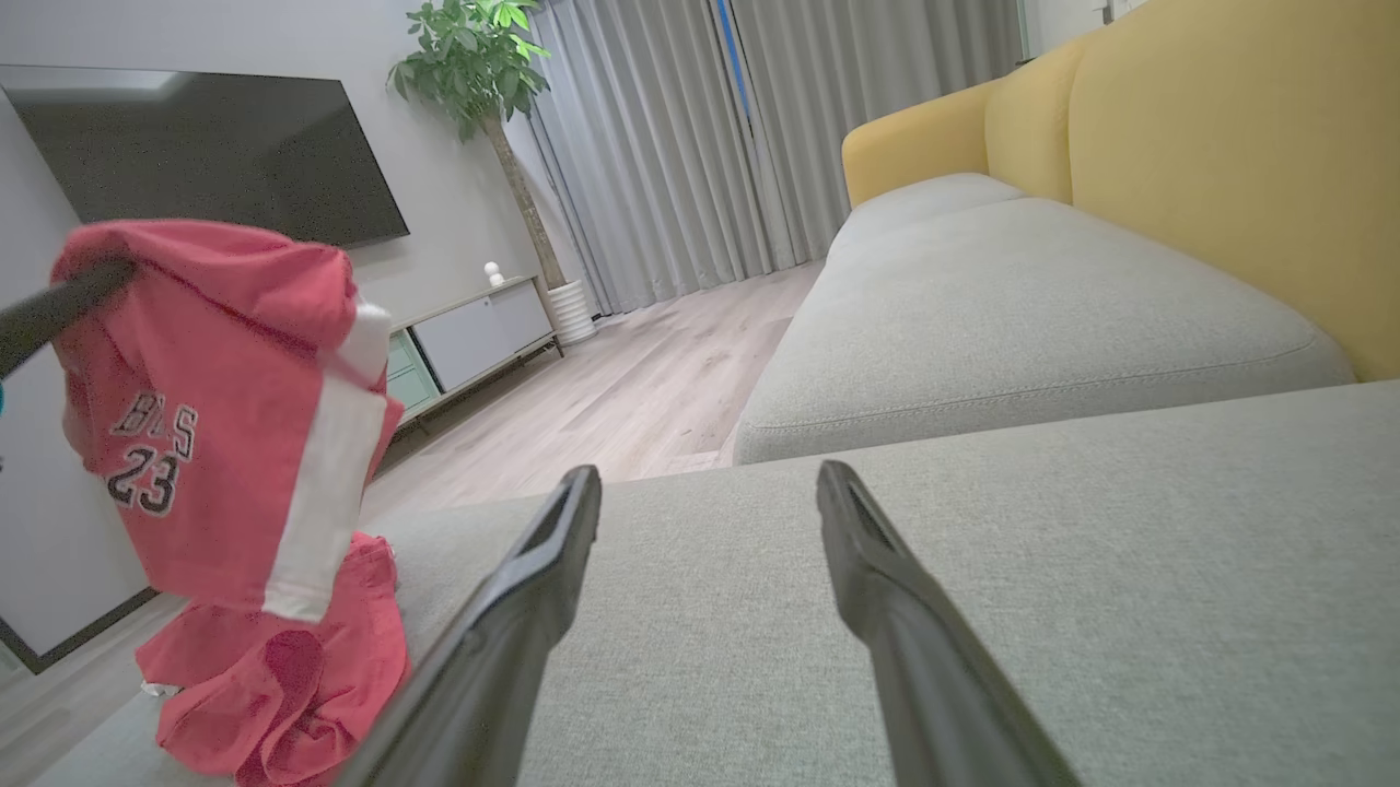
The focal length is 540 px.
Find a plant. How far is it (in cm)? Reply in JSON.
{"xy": [468, 74], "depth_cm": 275.0}
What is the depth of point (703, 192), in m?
3.50
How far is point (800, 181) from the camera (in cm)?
330.5
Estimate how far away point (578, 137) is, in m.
3.58
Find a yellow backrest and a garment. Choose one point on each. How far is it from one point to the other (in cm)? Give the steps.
Yellow backrest: pixel (1237, 91), depth ≈ 55.2 cm
Garment: pixel (231, 419), depth ≈ 27.1 cm
Gap across the image ≈ 90.5 cm
Depth gap = 55.2 − 27.1 = 28.1 cm
Total distance = √(gap across the image² + depth gap²) = √(90.5² + 28.1²) = 94.8 cm
